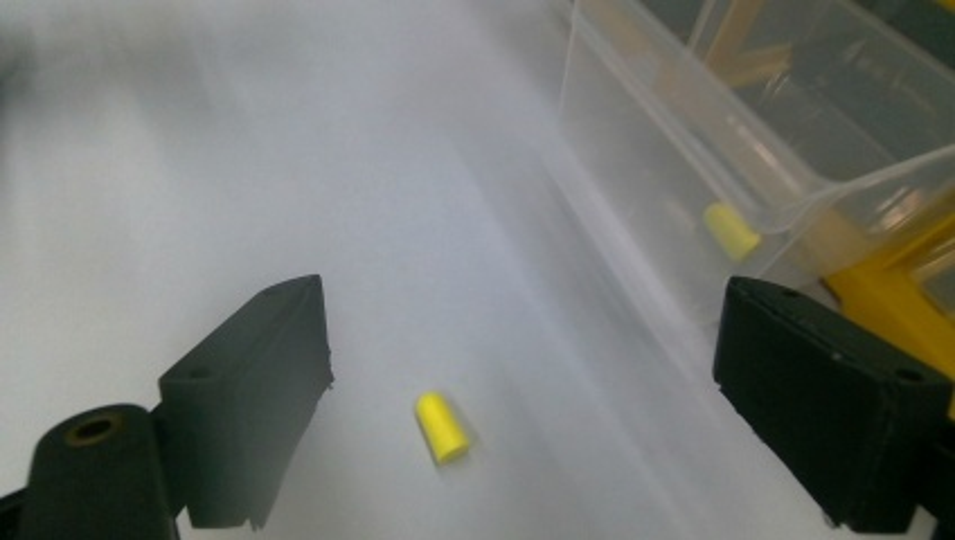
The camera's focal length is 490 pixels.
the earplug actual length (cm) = 2.6
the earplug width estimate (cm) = 1.3
